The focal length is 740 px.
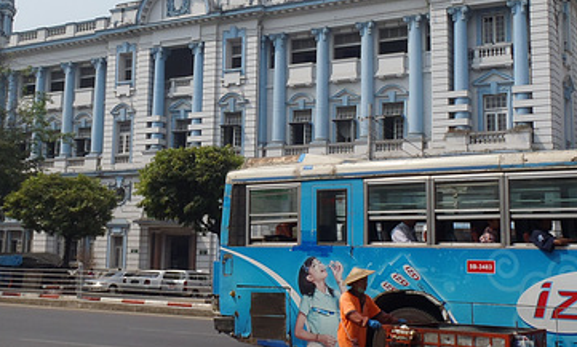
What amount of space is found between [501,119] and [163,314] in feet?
53.7

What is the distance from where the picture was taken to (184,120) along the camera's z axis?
39146 millimetres

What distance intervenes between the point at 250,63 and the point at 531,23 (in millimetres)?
13330

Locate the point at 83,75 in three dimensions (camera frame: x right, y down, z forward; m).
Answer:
(-12.19, -5.81, 43.57)

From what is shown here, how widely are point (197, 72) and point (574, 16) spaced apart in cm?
1788

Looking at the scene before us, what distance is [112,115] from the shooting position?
4098 centimetres

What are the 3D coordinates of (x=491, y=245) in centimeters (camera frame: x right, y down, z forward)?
(261, 93, 984)

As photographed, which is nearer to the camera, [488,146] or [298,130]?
[488,146]

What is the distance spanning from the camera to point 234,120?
37.5m

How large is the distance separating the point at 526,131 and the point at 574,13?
8.13 meters

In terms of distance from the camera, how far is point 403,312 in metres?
10.3

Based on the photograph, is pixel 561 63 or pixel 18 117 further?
pixel 18 117

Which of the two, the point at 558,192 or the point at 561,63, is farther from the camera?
the point at 561,63

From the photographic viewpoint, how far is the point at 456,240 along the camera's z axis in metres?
10.1

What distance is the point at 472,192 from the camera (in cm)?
1008

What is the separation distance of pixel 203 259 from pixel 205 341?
2161cm

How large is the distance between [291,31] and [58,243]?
17823 mm

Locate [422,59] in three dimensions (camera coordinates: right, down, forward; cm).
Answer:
(585, -497, 3320)

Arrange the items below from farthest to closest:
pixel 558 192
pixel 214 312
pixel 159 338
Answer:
pixel 159 338 → pixel 214 312 → pixel 558 192

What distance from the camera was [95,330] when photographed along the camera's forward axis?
16.8 metres

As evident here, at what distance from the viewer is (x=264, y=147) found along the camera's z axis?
118 ft

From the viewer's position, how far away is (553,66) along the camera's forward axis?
30.2 meters

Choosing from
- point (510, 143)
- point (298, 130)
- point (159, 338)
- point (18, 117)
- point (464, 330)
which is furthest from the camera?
point (18, 117)
